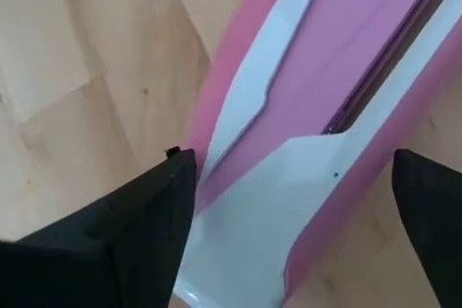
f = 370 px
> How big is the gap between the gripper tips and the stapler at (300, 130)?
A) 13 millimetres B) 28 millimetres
A
